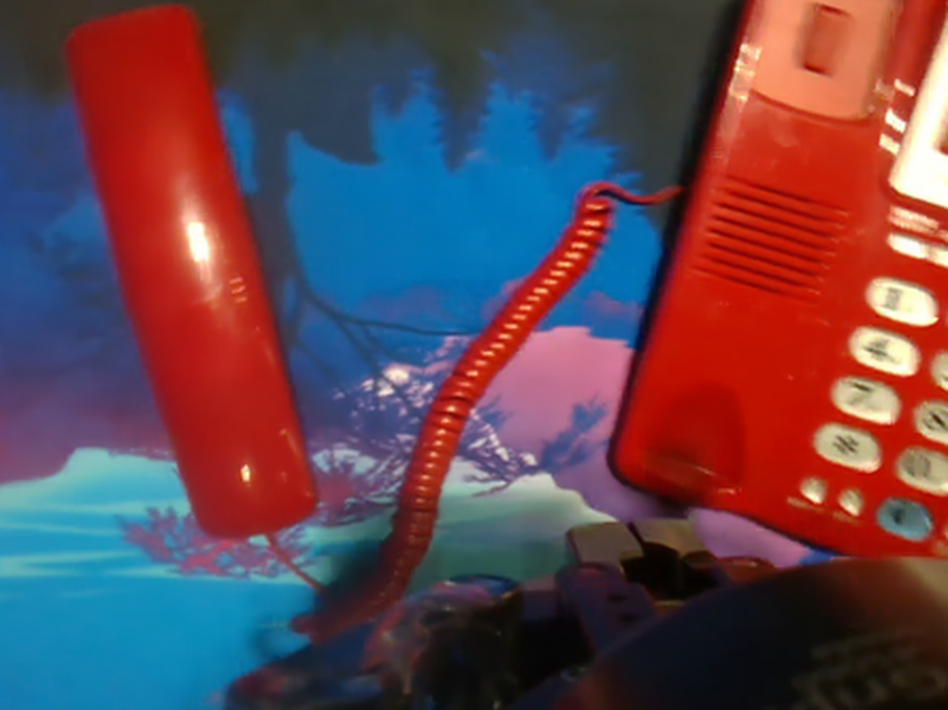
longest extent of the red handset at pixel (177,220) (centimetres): 19.3
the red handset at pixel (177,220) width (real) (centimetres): 4.8
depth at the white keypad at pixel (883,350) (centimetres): 34.8
